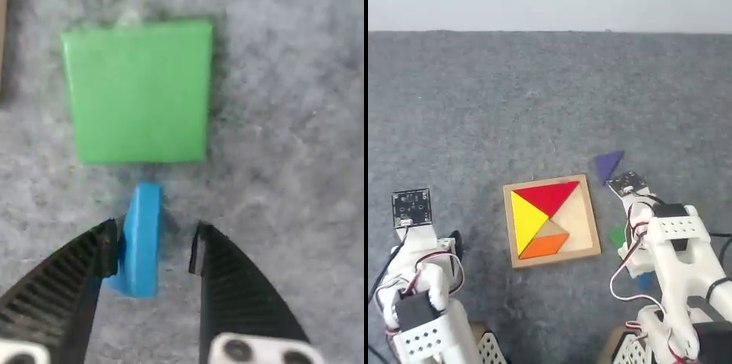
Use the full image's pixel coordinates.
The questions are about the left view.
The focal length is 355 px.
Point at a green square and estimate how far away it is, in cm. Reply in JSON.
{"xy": [137, 90], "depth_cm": 10.6}
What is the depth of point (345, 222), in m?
0.13
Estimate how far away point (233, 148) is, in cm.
12.1
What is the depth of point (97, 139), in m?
0.12
